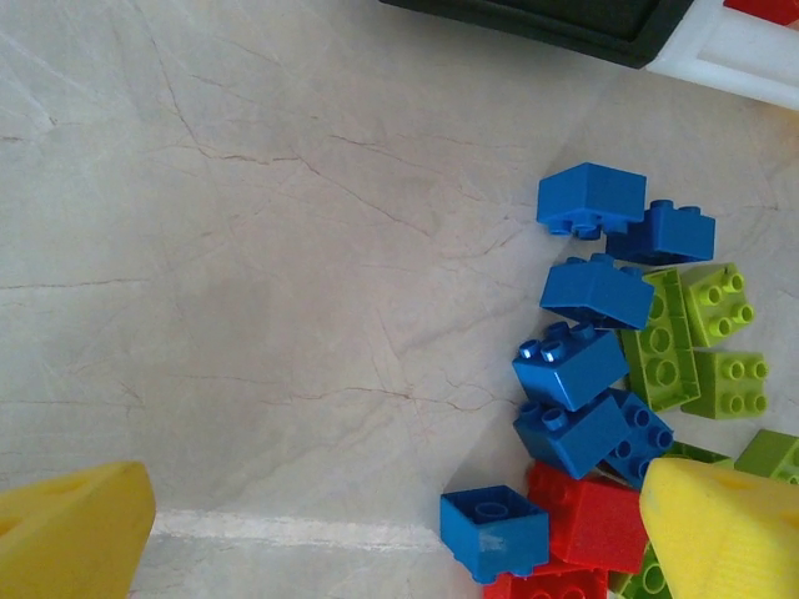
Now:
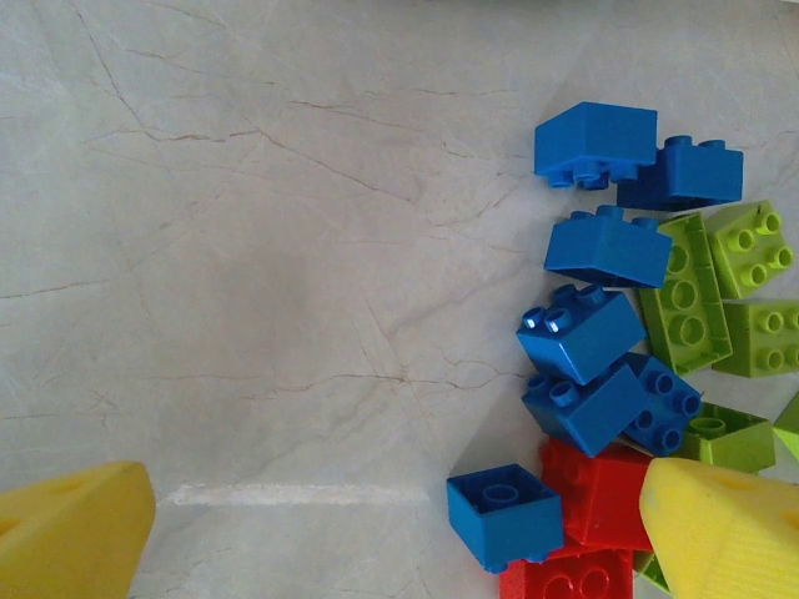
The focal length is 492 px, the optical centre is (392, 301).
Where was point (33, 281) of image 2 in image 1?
[78, 273]
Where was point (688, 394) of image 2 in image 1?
[662, 430]
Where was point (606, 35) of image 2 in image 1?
[603, 108]
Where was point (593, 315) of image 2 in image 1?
[585, 348]
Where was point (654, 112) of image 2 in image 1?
[644, 178]
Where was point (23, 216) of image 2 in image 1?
[77, 213]
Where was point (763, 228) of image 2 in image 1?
[729, 287]
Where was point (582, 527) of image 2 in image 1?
[565, 545]
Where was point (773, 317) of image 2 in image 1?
[736, 366]
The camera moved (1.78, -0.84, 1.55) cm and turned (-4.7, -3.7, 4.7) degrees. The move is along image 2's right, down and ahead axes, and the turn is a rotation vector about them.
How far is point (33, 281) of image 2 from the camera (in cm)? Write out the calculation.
Match in image 1: (78, 273)
Lens distortion: small
Without the rotation = (78, 273) rotated by (4.7, 3.7, -4.7) degrees = (117, 258)
Shift in x = 117 - 33 = 84 px
Pixels from centre = 117 - 392 = -275 px
Depth = (focal length * move right - pixels from centre * move ahead) / shift = (492 * 1.78 - (-275) * 1.55) / 84 = (875.76 - (-426.25)) / 84 = 1302.01 / 84 = 15.5 cm
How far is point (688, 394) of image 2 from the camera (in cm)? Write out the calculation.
Match in image 1: (662, 430)
Lens distortion: small
Without the rotation = (662, 430) rotated by (4.7, 3.7, -4.7) degrees = (708, 368)
Shift in y = 368 - 394 = -26 px
Pixels from centre = 368 - 301 = 67 px
Depth = (focal length * move down - pixels from centre * move ahead) / shift = (492 * (-0.84) - 67 * 1.55) / (-26) = (-413.28 - 103.85) / (-26) = -517.13 / (-26) = 19.9 cm
